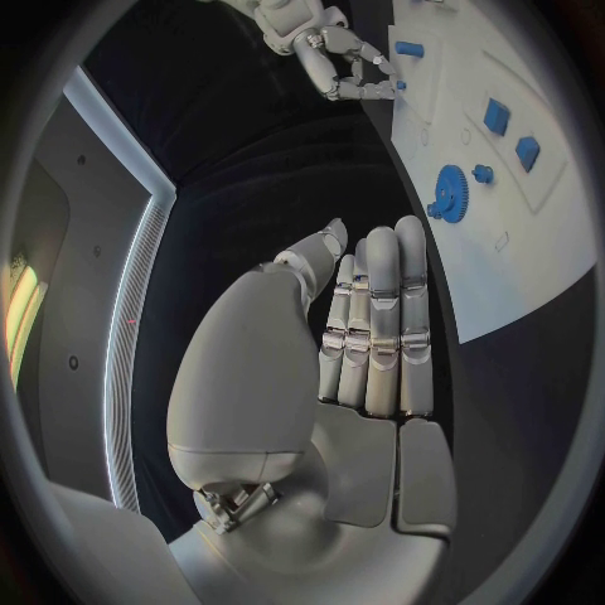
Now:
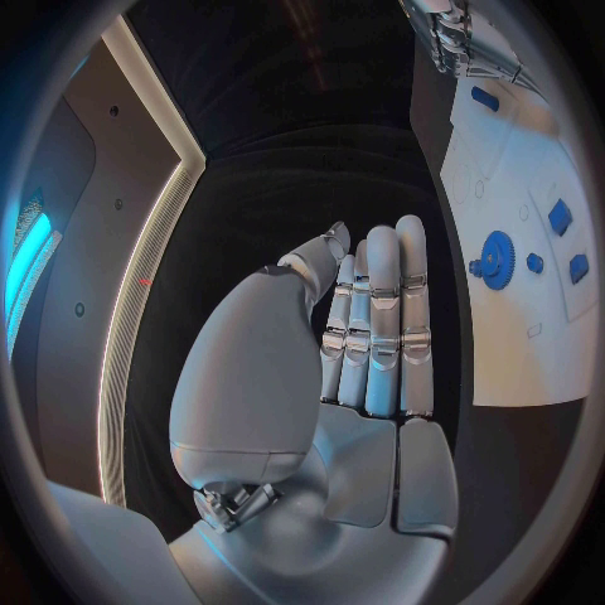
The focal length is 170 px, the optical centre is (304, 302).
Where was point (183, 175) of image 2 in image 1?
[155, 210]
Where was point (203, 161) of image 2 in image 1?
[173, 192]
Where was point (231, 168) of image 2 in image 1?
[200, 192]
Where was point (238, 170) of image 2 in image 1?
[208, 192]
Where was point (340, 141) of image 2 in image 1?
[301, 141]
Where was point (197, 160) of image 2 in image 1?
[167, 192]
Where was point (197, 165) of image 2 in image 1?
[168, 197]
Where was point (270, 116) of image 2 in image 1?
[231, 133]
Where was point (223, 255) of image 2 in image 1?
[203, 276]
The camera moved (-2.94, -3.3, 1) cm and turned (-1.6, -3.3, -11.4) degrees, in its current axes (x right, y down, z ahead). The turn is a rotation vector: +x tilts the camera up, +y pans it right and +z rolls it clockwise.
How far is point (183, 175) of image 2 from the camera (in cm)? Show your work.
Match in image 1: (155, 210)
Lens distortion: too large to triangulate
Depth by eye: about 119.9 cm
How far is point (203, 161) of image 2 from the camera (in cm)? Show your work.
Match in image 1: (173, 192)
Lens distortion: too large to triangulate
Depth by eye: about 137.8 cm
